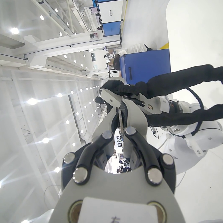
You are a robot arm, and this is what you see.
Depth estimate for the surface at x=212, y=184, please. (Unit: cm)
92.5 cm.

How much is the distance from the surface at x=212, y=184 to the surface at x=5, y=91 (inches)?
242.6 in.

